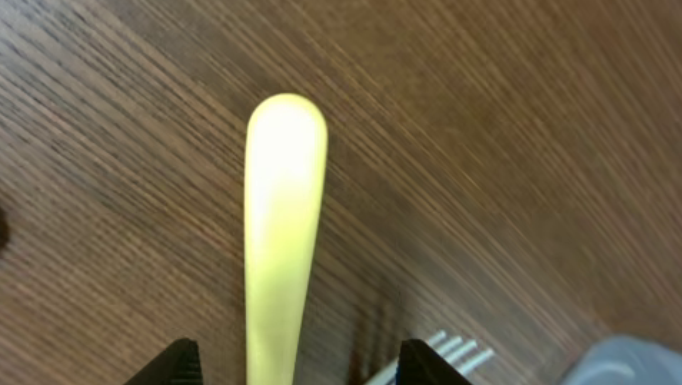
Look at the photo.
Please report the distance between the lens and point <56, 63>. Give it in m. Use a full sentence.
Point <56, 63> lies at roughly 0.106 m from the camera.
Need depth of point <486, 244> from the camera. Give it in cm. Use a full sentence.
The distance between the lens and point <486, 244> is 16.0 cm.
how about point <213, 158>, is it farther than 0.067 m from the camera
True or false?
True.
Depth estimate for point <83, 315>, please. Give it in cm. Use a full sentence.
Point <83, 315> appears at a camera distance of 11.4 cm.
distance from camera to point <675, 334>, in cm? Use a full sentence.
The distance between the lens and point <675, 334> is 20.3 cm.
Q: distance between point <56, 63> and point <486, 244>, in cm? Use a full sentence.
The estimated distance from point <486, 244> to point <56, 63> is 13.8 cm.
